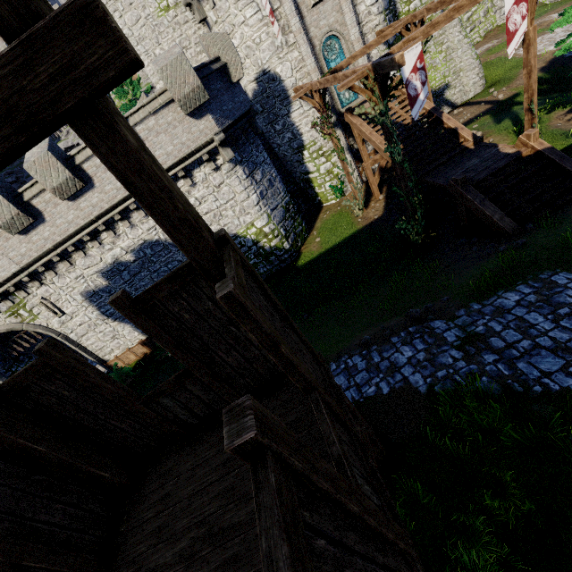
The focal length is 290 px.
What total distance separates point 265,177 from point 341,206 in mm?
6613

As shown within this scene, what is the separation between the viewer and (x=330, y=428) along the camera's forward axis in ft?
6.80

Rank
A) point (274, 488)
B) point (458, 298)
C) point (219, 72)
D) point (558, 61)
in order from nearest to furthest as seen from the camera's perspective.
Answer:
point (274, 488), point (458, 298), point (219, 72), point (558, 61)

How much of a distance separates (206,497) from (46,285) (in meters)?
17.8

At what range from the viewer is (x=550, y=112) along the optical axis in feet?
47.1

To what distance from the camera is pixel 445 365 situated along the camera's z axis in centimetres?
607

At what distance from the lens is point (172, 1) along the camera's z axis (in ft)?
55.1

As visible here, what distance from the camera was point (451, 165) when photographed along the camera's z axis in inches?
504

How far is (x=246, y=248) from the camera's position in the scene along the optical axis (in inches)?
692

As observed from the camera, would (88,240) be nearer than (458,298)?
No

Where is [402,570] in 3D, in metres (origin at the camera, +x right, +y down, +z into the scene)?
(0.73, 1.77, 1.78)

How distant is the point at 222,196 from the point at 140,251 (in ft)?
18.3

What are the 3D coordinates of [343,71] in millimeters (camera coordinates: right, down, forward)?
(2235, -8297, 11086)

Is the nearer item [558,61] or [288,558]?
[288,558]

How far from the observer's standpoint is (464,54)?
20672mm

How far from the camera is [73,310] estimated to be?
55.5ft

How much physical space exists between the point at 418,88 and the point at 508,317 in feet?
26.7

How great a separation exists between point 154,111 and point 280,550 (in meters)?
15.8

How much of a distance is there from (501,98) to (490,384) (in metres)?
21.9

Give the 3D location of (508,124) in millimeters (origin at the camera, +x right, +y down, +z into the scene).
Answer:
(11582, -8412, 14914)

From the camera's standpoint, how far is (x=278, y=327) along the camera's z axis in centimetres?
259

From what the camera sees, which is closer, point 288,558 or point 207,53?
point 288,558

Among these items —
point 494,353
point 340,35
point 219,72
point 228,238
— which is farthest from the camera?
point 340,35
